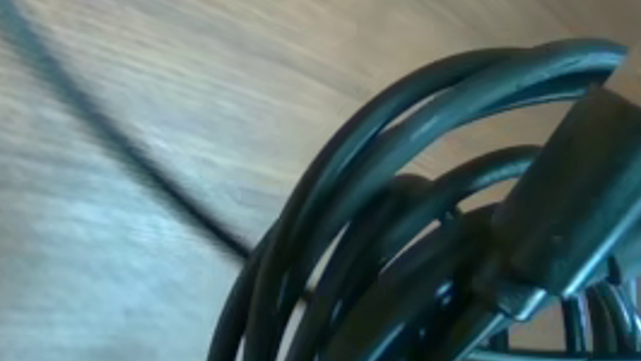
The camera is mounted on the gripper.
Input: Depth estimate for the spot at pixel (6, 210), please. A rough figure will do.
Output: 24 cm
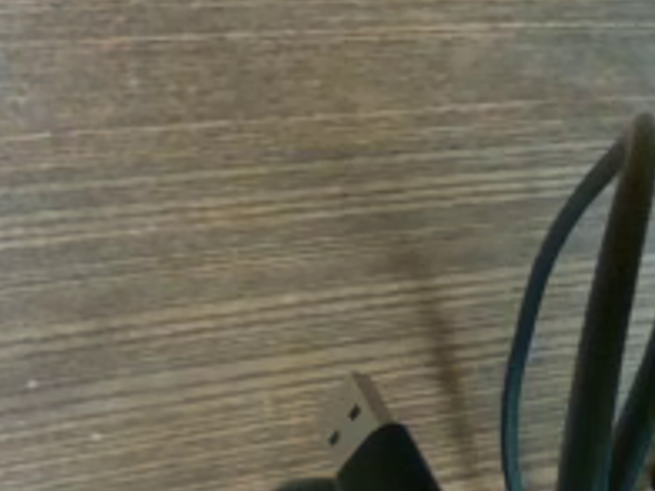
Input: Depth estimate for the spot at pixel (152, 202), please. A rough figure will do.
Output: 20 cm
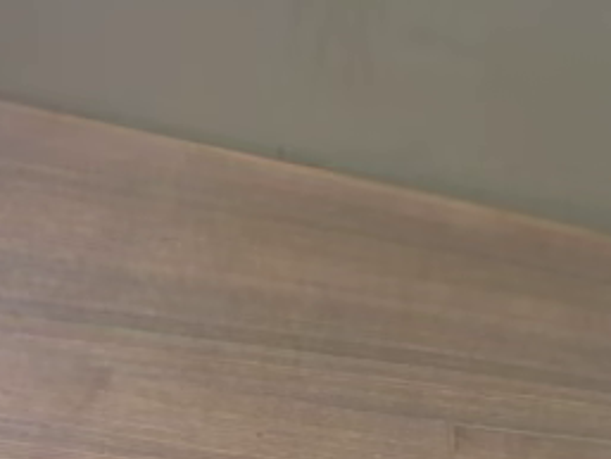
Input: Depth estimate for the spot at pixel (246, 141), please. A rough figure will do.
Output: 63 cm
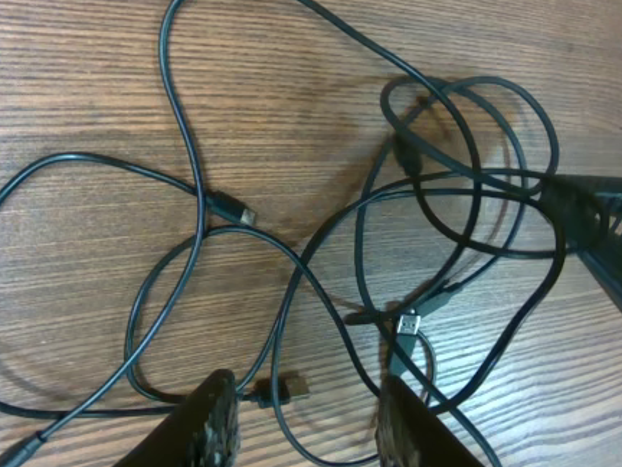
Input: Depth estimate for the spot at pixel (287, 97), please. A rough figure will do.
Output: 23 cm
